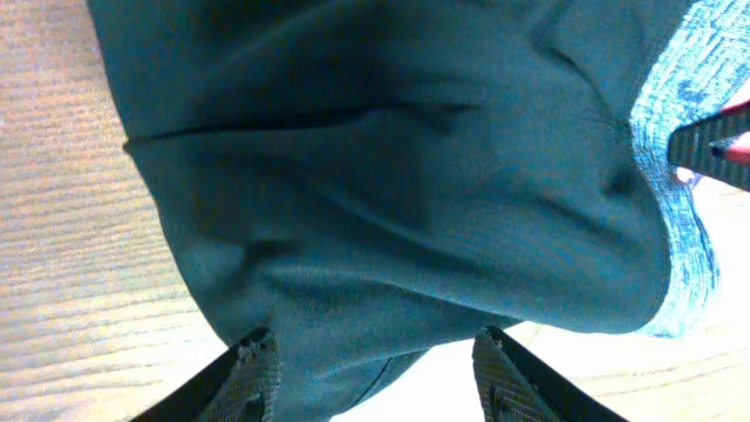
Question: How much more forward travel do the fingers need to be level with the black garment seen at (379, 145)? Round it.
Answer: 9 cm.

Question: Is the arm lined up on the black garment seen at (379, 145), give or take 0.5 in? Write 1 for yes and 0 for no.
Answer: 0

